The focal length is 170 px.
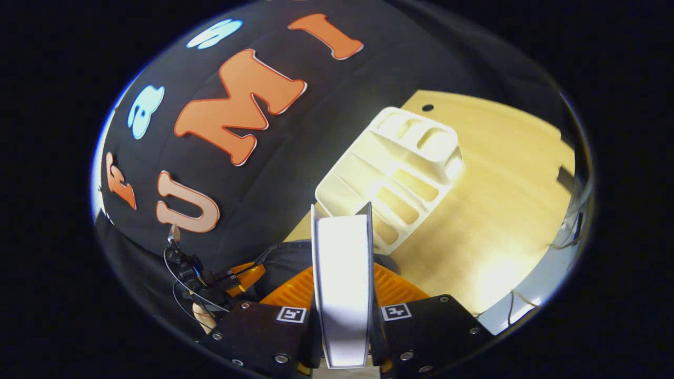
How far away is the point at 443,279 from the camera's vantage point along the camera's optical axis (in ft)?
0.961

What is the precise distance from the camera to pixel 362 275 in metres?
0.092

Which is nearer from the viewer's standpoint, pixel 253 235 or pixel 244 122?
pixel 244 122

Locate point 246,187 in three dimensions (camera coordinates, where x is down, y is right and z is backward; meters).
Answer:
(-0.026, -0.328, -0.538)

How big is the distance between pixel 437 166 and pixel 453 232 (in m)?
0.191

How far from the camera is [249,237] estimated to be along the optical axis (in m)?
0.682

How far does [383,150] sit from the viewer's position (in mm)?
475

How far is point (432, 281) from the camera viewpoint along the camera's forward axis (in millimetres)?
312

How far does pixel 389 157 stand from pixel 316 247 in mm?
465

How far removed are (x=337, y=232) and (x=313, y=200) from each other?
0.655 meters

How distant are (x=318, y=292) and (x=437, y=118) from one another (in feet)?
2.173

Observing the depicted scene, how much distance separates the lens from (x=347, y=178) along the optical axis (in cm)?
48.5

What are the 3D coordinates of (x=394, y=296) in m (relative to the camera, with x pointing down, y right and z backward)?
(0.070, 0.034, -0.080)

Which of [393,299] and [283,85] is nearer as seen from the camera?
[393,299]

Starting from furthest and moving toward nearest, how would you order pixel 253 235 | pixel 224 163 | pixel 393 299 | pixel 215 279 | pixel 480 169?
pixel 253 235 > pixel 224 163 > pixel 480 169 > pixel 215 279 > pixel 393 299

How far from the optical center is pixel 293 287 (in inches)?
3.76

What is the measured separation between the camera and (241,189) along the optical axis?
533 millimetres

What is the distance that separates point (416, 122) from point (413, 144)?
0.075 metres

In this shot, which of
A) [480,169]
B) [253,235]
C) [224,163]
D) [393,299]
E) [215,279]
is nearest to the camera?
[393,299]

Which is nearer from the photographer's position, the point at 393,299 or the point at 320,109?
the point at 393,299

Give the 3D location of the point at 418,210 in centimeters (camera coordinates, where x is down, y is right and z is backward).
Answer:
(5.1, 22.2, -42.4)

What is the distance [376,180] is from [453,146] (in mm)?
287

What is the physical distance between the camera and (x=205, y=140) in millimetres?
362
